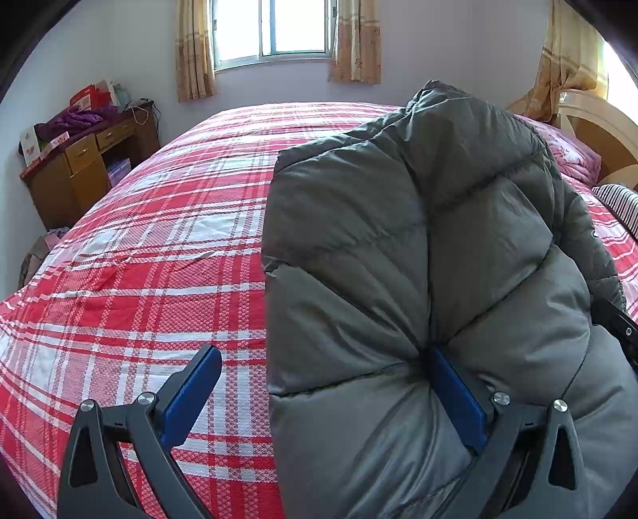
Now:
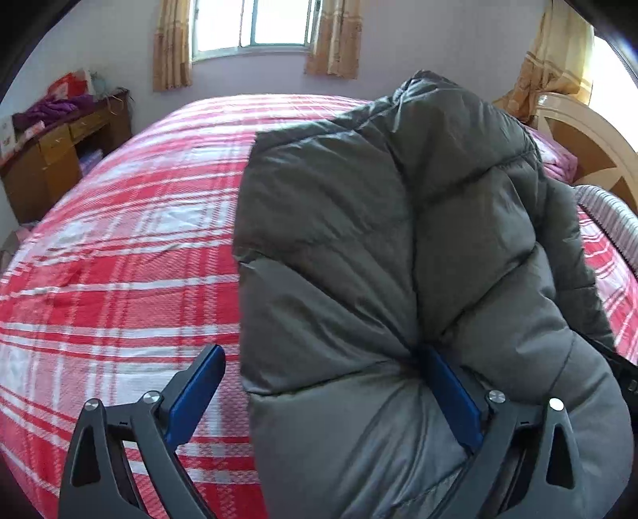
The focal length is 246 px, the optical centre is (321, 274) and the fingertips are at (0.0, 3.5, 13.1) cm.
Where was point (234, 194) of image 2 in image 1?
[265, 203]
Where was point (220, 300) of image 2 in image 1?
[252, 306]
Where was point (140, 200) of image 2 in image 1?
[172, 209]
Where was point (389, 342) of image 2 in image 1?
[402, 345]
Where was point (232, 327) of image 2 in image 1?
[264, 333]
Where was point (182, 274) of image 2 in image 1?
[215, 281]
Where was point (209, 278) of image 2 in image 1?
[242, 285]
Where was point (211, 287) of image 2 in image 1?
[244, 293]
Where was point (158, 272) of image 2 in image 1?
[192, 279]
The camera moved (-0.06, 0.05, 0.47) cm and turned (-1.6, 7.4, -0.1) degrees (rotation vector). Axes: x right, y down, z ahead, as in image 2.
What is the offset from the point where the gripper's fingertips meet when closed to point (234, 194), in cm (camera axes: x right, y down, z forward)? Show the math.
Same point in image 1: (265, 203)
Lens distortion: small
With the camera's turn undone = (265, 203) rotated by (1.6, -7.4, 0.1) degrees = (230, 192)
Disparity in x = 230 - 234 = -4 px, too small to triangulate
Estimated depth ≈ 23.1 cm
Right of the camera ≈ -8.9 cm
Down from the camera ≈ -8.3 cm
From the fingertips = (right, down, depth) - fingertips = (-8.9, -8.3, 23.1) - (0.0, 3.5, 13.1) = (-8.9, -11.8, 10.0) cm
Would the fingertips close on that exact spot? no
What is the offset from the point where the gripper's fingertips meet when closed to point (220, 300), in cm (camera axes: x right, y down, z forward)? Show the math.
Same point in image 1: (252, 306)
Lens distortion: small
With the camera's turn undone = (252, 306) rotated by (1.6, -7.4, 0.1) degrees = (216, 300)
Disparity in x = 216 - 220 = -4 px, too small to triangulate
Estimated depth ≈ 14.8 cm
Right of the camera ≈ -6.5 cm
Down from the camera ≈ 1.6 cm
From the fingertips = (right, down, depth) - fingertips = (-6.5, 1.6, 14.8) - (0.0, 3.5, 13.1) = (-6.5, -1.9, 1.7) cm
Would the fingertips close on that exact spot? no
